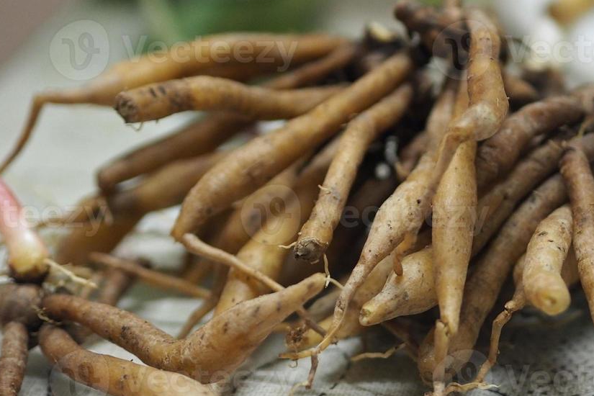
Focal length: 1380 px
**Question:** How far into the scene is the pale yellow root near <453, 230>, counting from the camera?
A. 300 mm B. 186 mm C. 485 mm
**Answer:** A

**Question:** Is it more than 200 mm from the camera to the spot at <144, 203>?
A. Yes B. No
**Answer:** A

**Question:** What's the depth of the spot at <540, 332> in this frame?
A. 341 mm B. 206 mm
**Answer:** A

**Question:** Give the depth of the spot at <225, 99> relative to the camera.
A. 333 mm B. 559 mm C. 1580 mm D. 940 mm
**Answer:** A

